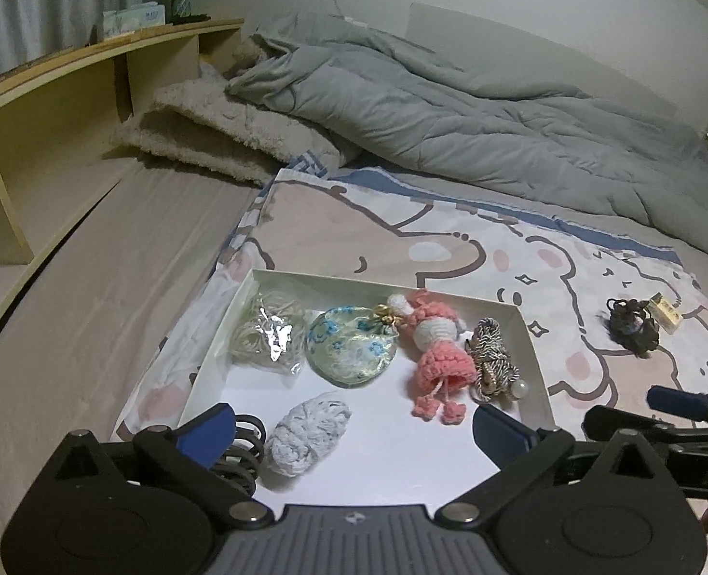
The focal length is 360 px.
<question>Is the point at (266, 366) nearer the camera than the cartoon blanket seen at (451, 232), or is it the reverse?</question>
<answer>Of the point at (266, 366) and the cartoon blanket seen at (451, 232), the camera is closer to the point at (266, 366).</answer>
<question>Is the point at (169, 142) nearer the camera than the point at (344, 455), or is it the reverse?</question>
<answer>Of the point at (169, 142) and the point at (344, 455), the camera is closer to the point at (344, 455).</answer>
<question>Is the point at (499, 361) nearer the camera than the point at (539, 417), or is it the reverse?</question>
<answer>Of the point at (499, 361) and the point at (539, 417), the camera is closer to the point at (539, 417).</answer>
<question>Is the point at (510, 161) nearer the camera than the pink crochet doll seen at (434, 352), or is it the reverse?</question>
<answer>Of the point at (510, 161) and the pink crochet doll seen at (434, 352), the camera is closer to the pink crochet doll seen at (434, 352).</answer>
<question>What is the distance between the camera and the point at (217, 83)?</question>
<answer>In this image, the depth of the point at (217, 83) is roughly 607 mm.</answer>
